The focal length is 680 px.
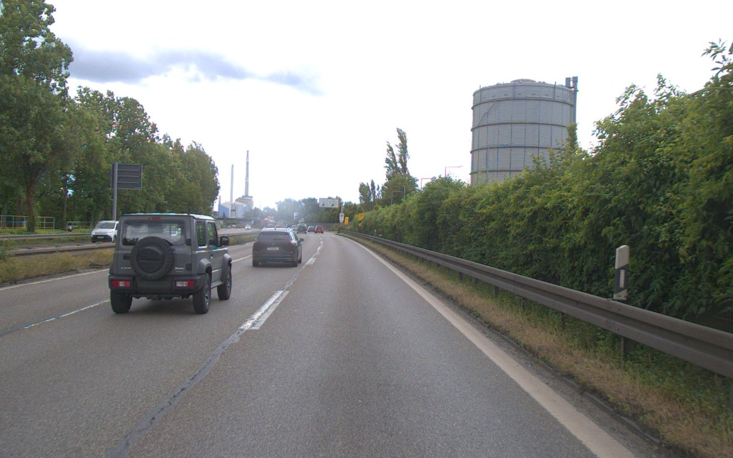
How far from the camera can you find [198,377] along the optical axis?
23.0 ft

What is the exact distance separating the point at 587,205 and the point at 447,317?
3783 millimetres

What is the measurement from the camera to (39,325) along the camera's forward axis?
1051 cm

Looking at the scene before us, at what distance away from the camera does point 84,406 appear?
585cm

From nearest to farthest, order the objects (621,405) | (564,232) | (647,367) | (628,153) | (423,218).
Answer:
(621,405) < (647,367) < (628,153) < (564,232) < (423,218)

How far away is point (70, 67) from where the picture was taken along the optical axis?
42925 millimetres

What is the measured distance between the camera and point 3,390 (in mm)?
6413

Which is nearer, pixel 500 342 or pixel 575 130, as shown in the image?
pixel 500 342

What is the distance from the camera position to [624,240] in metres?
7.76

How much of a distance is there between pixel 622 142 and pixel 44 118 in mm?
39736

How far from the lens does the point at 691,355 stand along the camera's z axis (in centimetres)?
550

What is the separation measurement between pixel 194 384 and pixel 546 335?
181 inches

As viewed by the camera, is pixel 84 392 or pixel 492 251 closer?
pixel 84 392

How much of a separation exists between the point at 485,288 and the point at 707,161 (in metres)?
8.64

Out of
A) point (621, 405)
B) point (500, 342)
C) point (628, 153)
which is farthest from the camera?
point (500, 342)

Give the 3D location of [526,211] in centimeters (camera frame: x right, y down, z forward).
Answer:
(290, -31, 1232)

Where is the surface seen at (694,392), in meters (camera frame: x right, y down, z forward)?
(2.60, 1.23, 5.38)

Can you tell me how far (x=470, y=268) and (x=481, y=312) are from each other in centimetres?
427

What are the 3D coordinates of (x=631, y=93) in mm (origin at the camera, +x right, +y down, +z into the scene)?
(3237, -1576, 8286)

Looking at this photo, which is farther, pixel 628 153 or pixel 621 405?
pixel 628 153

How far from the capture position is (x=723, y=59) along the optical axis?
5.86 metres

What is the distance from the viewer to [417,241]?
30072 mm

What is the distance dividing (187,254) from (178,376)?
4020 millimetres
